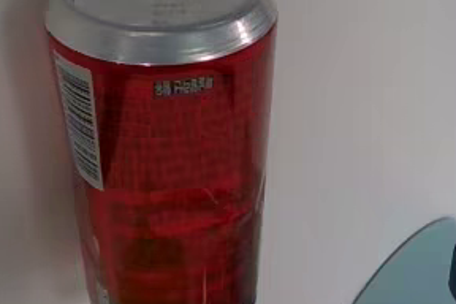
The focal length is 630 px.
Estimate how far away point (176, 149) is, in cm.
13.2
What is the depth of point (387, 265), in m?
0.38
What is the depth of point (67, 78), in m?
0.13
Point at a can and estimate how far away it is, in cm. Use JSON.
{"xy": [162, 149], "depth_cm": 13.2}
